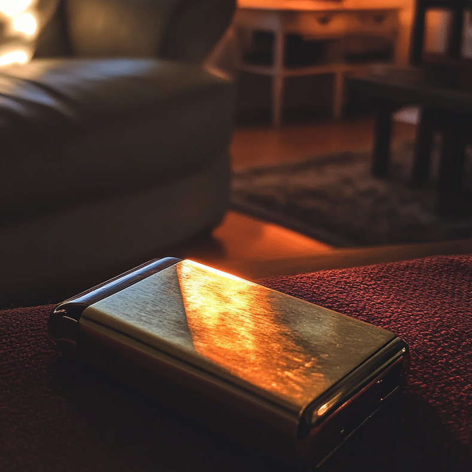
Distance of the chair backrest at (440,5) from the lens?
4.58 m

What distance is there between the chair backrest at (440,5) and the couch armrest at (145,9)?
1.79 m

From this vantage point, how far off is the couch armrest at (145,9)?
3.28 m

